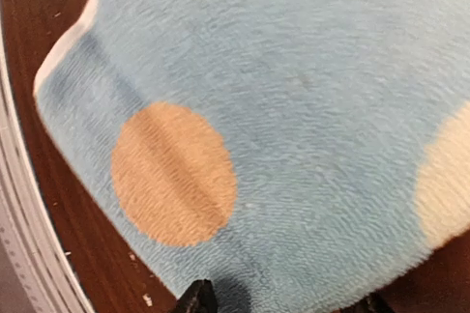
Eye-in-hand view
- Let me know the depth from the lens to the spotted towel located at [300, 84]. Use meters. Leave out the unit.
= 0.081
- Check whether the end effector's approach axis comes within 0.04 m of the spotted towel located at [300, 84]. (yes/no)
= No
